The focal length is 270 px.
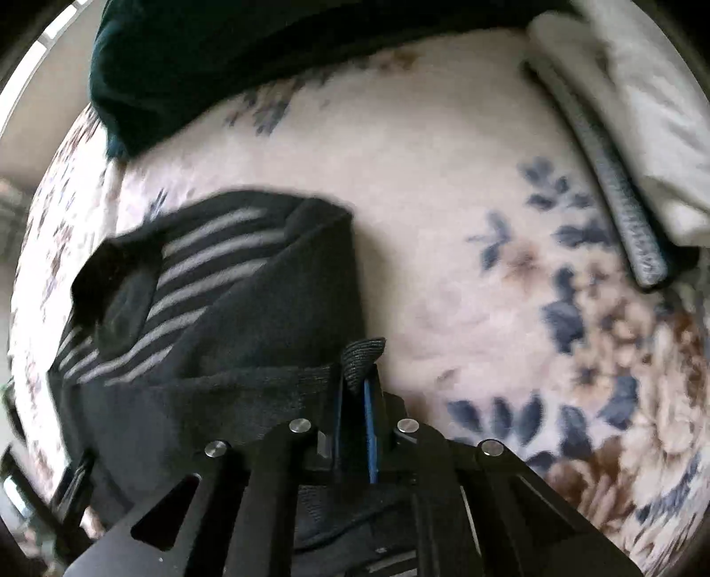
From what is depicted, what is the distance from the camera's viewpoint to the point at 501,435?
0.460 ft

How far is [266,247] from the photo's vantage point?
173 mm

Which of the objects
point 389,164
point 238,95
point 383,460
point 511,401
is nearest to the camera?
point 383,460

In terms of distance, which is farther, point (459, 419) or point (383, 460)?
point (459, 419)

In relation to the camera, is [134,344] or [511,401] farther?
[134,344]

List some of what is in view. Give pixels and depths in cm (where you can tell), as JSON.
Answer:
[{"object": "dark teal blanket", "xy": [213, 58]}, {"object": "grey ribbed strip", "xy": [621, 200]}, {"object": "white pillow", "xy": [644, 124]}, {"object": "dark garment", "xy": [249, 320], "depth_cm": 15.5}]

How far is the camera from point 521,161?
16.8 cm

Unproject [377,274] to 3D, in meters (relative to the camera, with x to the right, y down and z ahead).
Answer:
(0.014, -0.016, 0.171)

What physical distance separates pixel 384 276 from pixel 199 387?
14.2 cm

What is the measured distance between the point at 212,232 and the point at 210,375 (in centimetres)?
10.6

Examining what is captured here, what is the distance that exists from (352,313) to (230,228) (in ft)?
0.379

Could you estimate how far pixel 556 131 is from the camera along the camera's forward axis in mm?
168

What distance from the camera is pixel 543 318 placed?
0.487 ft

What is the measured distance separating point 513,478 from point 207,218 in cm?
24.4

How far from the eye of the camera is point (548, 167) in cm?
16.4

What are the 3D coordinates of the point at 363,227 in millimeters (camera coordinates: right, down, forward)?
(5, -48, 178)

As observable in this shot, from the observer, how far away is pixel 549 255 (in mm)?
154

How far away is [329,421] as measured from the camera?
0.079 m
